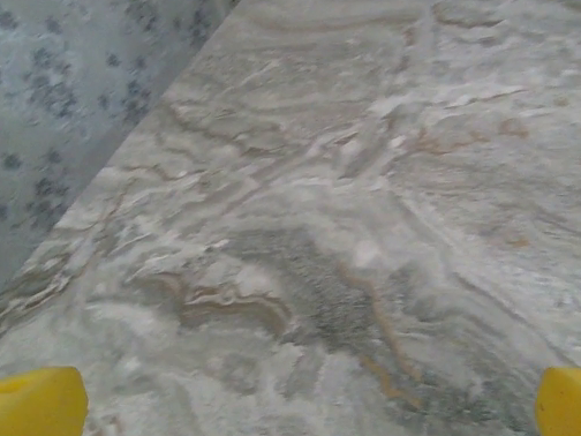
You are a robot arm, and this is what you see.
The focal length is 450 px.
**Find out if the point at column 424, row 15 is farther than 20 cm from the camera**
Yes

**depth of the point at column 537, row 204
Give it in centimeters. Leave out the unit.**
20.4

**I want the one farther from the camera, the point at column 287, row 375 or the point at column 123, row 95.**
point at column 123, row 95

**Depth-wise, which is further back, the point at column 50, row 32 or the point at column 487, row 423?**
point at column 50, row 32

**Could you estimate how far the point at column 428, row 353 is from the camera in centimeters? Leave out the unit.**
17.2

